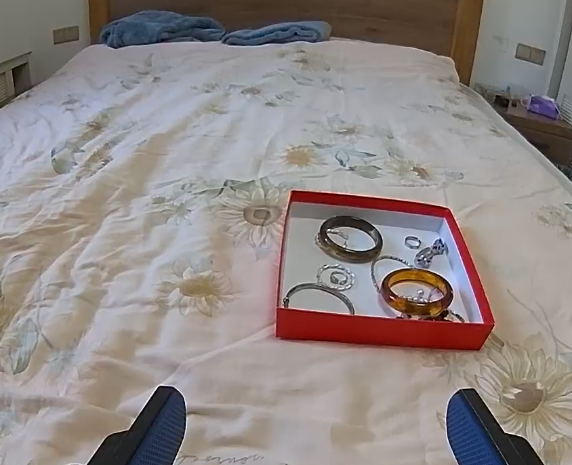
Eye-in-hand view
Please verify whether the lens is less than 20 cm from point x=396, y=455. No.
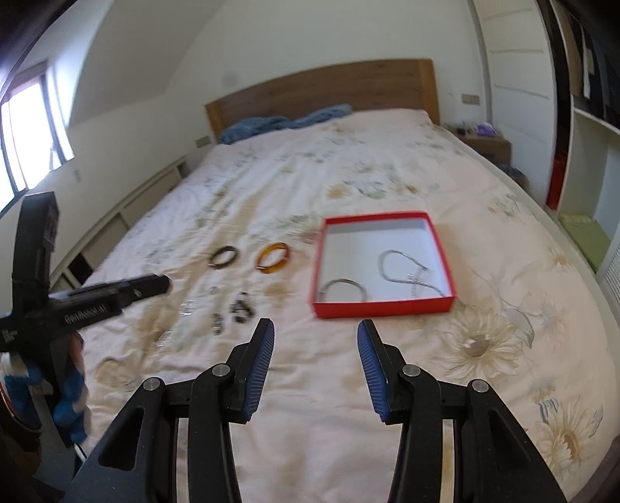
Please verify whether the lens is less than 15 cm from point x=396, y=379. Yes.
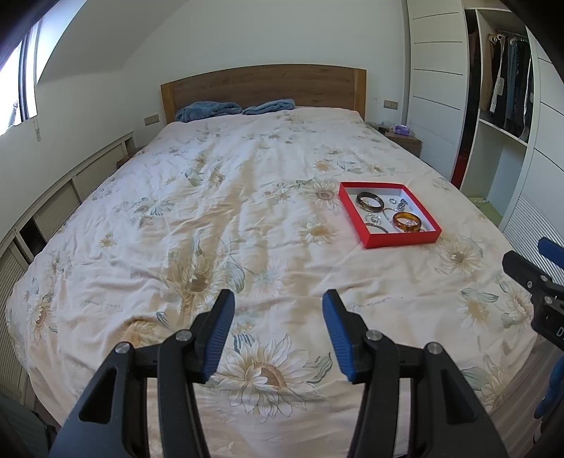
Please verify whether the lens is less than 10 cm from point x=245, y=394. No.
